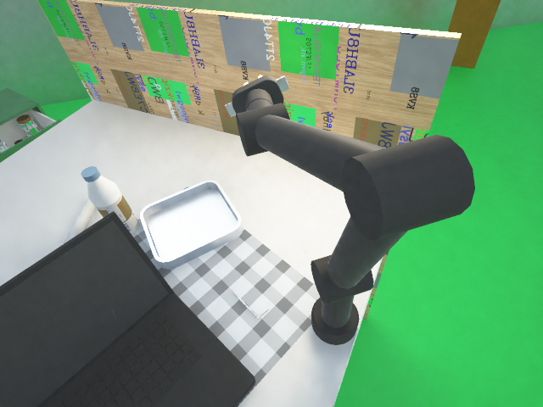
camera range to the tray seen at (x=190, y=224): 735 mm
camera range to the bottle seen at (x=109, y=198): 644 mm
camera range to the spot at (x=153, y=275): 571 mm
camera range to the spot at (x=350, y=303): 471 mm
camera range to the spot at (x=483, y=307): 1393 mm
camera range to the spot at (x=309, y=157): 300 mm
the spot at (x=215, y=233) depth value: 711 mm
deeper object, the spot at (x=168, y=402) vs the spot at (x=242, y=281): the spot at (x=242, y=281)
